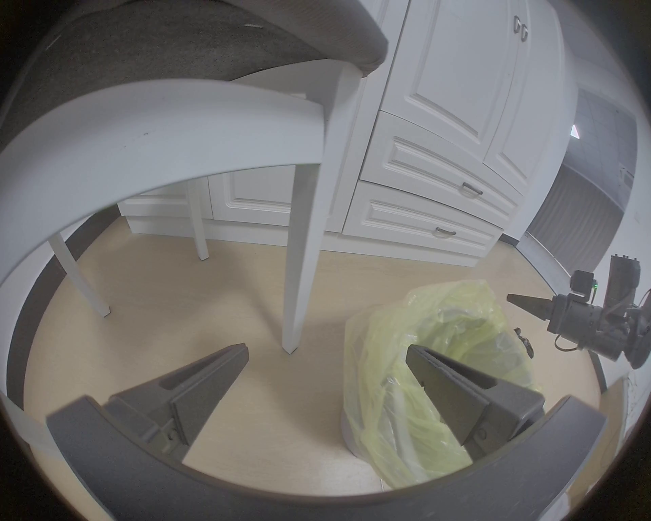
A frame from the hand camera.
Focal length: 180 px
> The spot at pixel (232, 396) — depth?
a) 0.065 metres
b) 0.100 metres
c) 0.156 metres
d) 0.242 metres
d) 0.242 metres
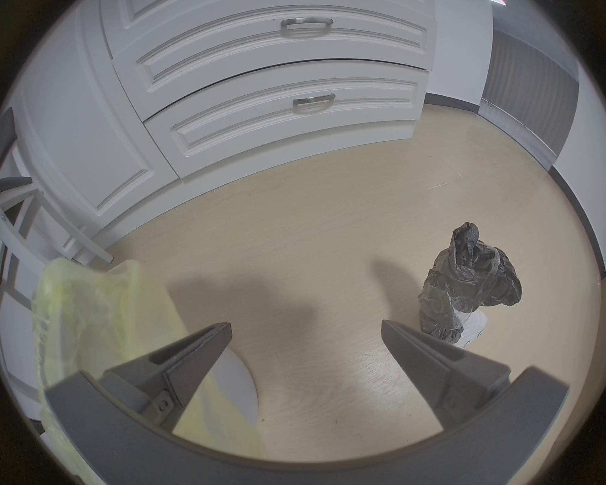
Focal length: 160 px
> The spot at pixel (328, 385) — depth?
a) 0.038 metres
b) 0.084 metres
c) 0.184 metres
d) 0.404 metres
c) 0.184 metres
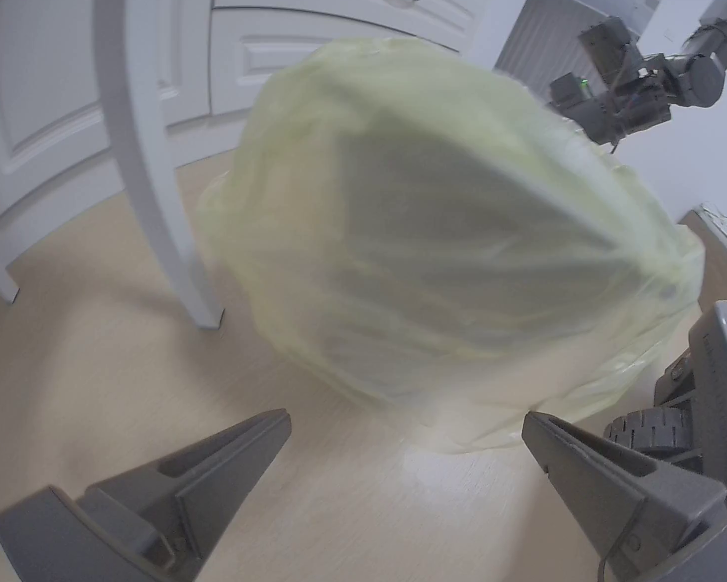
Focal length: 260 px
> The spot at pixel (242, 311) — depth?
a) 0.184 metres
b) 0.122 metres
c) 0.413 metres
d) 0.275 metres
d) 0.275 metres
